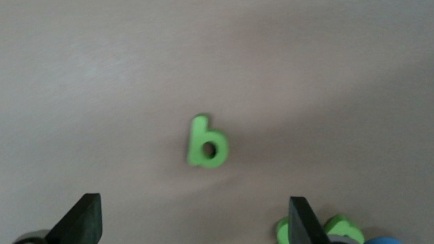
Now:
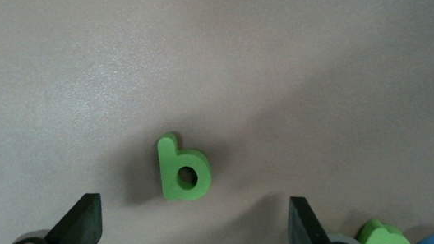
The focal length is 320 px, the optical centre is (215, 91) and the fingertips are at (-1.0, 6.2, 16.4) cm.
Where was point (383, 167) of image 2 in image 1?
[358, 176]
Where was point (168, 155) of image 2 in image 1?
[198, 130]
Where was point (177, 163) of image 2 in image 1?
[204, 137]
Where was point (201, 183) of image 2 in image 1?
[218, 157]
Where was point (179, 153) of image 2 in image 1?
[207, 130]
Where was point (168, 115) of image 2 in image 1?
[204, 100]
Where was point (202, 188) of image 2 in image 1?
[218, 161]
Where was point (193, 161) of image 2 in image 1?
[216, 139]
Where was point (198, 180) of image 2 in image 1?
[217, 154]
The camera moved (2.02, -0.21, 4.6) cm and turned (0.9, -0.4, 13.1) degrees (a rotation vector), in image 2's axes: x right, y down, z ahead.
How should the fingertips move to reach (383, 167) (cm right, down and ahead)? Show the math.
In image 1: (358, 176)
Lens distortion: small
With the camera's turn undone = (358, 176) rotated by (-0.9, 0.4, -13.1) degrees = (377, 146)
Parallax in y = 146 - 167 = -21 px
Pixels from centre = 146 - 91 = 55 px
Depth = (focal length * move down - pixels from centre * move ahead) / parallax = (320 * (-0.21) - 55 * 4.6) / (-21) = (-67.2 - 253) / (-21) = -320.2 / (-21) = 15.2 cm
Right of the camera = (x - centre x) * depth / focal length = (383 - 215) * 15.2 / 320 = 8.0 cm
Down from the camera = (y - centre y) * depth / focal length = (167 - 91) * 15.2 / 320 = 3.6 cm
Offset = (right, down, depth) - fingertips = (8.0, 3.6, 15.2) - (-1.0, 6.2, 16.4) = (9.0, -2.6, -1.2) cm
Would the fingertips close on that exact spot? no
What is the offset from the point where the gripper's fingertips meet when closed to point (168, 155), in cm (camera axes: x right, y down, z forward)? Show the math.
In image 1: (198, 130)
Lens distortion: small
With the camera's turn undone = (198, 130) rotated by (-0.9, 0.4, -13.1) degrees = (210, 138)
Parallax in x = 210 - 168 = 42 px
Pixels from centre = 210 - 215 = -5 px
Depth = (focal length * move right - pixels from centre * move ahead) / parallax = (320 * 2.02 - (-5) * 4.6) / 42 = (646.4 - (-23)) / 42 = 669.4 / 42 = 15.9 cm
Right of the camera = (x - centre x) * depth / focal length = (168 - 215) * 15.9 / 320 = -2.3 cm
Down from the camera = (y - centre y) * depth / focal length = (155 - 91) * 15.9 / 320 = 3.2 cm
Offset = (right, down, depth) - fingertips = (-2.3, 3.2, 15.9) - (-1.0, 6.2, 16.4) = (-1.3, -3.0, -0.5) cm
Would the fingertips close on that exact spot? no
